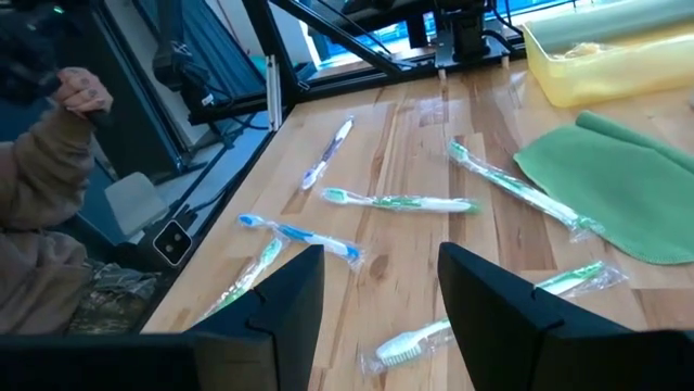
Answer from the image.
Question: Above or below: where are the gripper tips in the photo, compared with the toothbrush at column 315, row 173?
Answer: below

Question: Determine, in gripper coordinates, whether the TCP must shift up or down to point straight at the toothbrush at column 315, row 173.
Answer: down

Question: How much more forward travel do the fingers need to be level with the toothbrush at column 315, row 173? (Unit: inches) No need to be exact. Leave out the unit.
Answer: 15

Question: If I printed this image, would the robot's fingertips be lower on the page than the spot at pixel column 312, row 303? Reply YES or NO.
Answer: NO

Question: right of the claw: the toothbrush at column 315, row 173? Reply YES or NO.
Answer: NO

